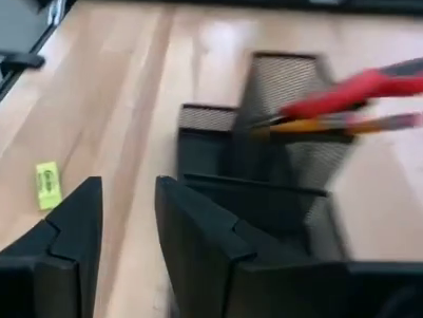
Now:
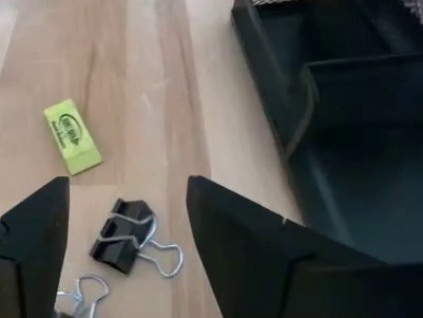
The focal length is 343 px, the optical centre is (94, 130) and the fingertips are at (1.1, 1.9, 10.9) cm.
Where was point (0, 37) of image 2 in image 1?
[24, 108]
